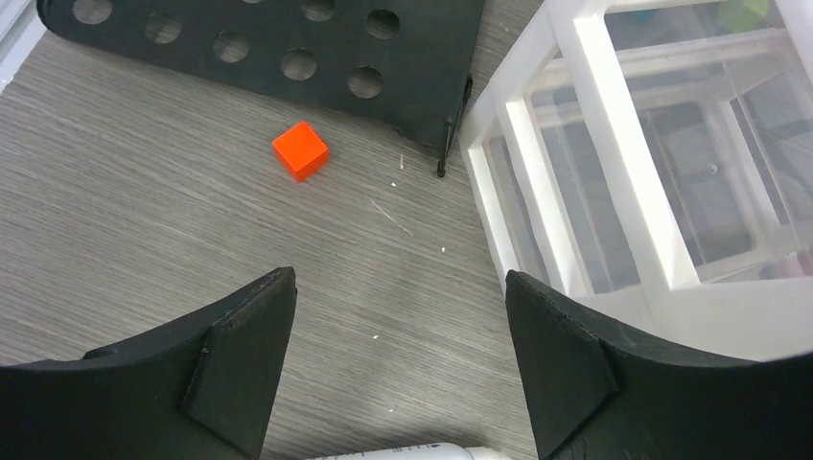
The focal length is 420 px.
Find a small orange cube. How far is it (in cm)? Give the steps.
Location: (299, 149)
Endpoints: (285, 131), (316, 170)
Size in the image = √((316 - 285)² + (170 - 131)²) = 50 px
Physical size ≈ 3.0 cm
Distance from the camera = focal length × physical size / size in the image = 420 × 3.0 / 50 = 25.2 cm
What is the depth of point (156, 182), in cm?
25.5
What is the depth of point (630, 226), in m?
0.151
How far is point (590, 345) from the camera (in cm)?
8.2
